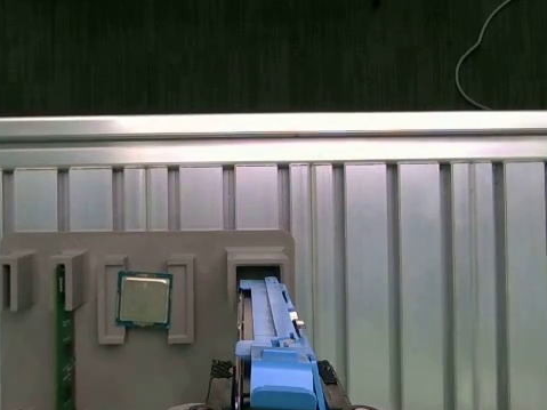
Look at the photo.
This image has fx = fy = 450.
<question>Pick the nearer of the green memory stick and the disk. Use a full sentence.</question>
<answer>Of the green memory stick and the disk, the shallower in depth is the disk.</answer>
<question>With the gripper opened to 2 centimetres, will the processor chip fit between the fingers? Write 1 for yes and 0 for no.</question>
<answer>0</answer>
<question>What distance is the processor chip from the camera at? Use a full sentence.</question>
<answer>In this image, the depth of the processor chip is roughly 30.2 centimetres.</answer>
